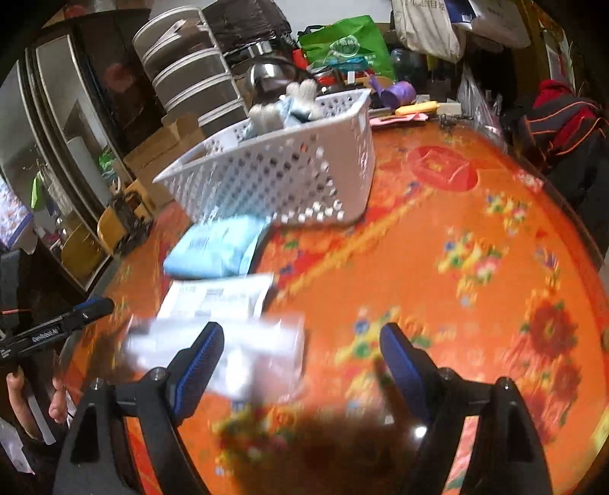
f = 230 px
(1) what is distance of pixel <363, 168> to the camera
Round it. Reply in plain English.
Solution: I'd say 9 inches.
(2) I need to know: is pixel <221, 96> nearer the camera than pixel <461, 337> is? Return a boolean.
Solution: false
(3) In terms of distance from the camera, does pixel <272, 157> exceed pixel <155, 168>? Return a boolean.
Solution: false
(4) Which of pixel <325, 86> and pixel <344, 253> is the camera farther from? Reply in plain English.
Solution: It would be pixel <325, 86>.
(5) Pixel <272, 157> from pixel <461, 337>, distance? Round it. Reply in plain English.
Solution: Around 9 inches.
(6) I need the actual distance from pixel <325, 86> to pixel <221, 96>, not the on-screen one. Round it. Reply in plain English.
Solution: The distance is about 12 inches.
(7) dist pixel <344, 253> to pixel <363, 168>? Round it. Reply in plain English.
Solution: It comes to 4 inches.
